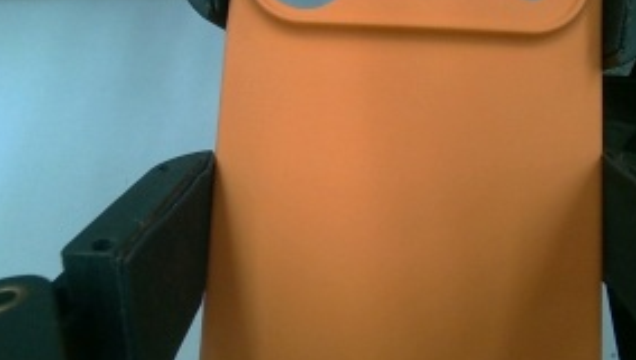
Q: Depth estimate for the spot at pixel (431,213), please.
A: Approx. 90 mm
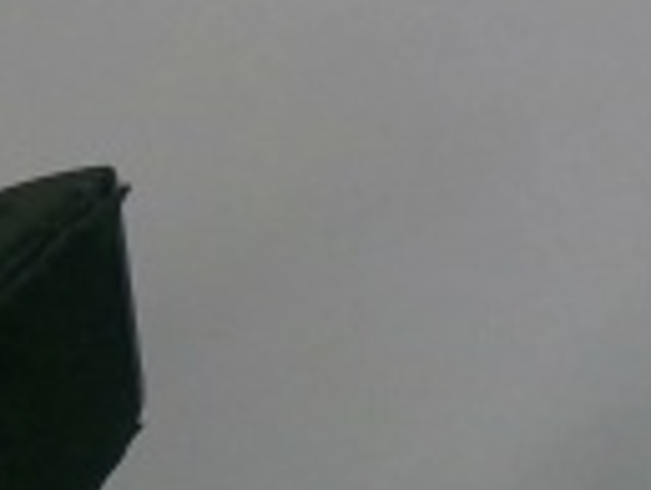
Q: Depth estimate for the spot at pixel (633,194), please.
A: Approx. 202 mm
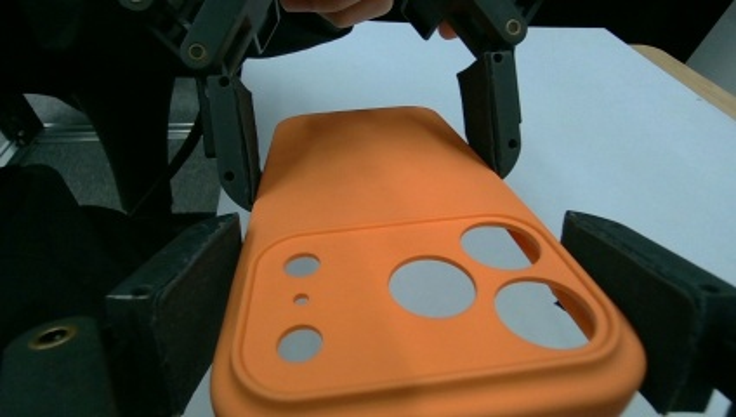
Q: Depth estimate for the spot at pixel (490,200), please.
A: Approx. 102 mm
